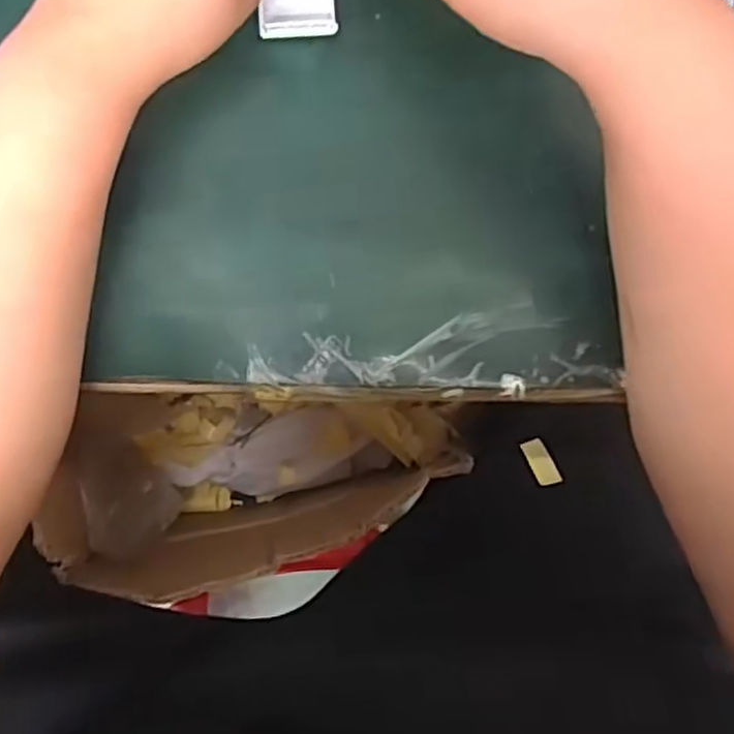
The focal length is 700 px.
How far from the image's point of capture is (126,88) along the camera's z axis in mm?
264

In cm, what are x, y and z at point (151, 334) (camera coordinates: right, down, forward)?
(-10.5, -1.6, 32.8)

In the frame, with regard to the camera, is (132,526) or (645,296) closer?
(645,296)

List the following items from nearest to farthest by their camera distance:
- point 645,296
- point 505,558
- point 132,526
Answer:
point 645,296 < point 505,558 < point 132,526

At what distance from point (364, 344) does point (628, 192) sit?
0.129 m

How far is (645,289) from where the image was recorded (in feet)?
1.028

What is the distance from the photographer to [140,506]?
0.679 metres

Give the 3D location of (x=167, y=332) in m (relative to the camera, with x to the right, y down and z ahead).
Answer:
(-0.098, -0.017, 0.331)

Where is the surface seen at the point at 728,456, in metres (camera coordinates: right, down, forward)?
(0.143, 0.034, 0.322)

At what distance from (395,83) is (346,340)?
0.133m

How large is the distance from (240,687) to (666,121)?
30.4cm

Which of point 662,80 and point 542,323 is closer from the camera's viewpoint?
point 662,80

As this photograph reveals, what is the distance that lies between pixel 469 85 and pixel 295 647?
30.2cm

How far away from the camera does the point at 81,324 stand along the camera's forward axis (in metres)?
0.300

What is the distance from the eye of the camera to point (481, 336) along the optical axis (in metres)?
0.350

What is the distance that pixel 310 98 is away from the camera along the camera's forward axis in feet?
1.135

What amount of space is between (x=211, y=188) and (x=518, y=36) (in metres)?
0.154

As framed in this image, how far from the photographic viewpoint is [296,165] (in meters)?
0.346

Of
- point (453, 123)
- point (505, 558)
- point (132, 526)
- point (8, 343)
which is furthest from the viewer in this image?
point (132, 526)

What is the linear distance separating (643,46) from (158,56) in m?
0.185

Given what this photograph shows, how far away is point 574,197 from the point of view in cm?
35.0

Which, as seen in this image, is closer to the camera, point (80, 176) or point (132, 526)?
point (80, 176)

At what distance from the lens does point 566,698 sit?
345mm
